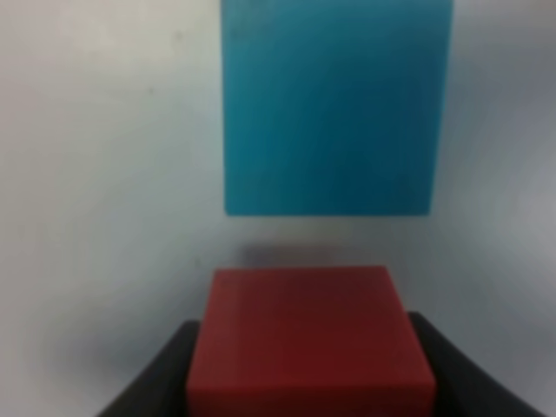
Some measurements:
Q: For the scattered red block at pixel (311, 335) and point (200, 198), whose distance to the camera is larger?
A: point (200, 198)
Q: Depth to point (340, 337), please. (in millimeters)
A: 101 mm
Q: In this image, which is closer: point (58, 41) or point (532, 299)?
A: point (58, 41)
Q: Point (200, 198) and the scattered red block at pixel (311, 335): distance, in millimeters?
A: 56 mm
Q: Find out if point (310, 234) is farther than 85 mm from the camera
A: yes
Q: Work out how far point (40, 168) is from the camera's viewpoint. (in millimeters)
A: 136 mm
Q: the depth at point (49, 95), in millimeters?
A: 131 mm
